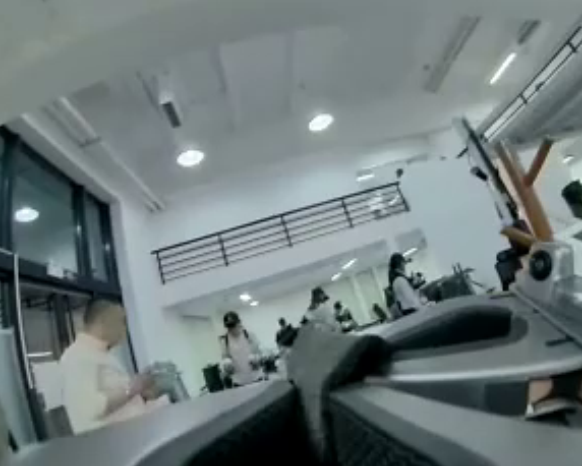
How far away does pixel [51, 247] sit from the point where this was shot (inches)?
152.4 inches.
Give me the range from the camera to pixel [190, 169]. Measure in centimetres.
679.0 centimetres.
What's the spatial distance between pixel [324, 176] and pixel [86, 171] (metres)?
5.091 metres.
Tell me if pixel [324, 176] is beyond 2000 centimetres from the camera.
No.
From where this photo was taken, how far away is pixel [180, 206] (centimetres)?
717.5 centimetres.
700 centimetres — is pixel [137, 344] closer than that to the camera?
Yes.
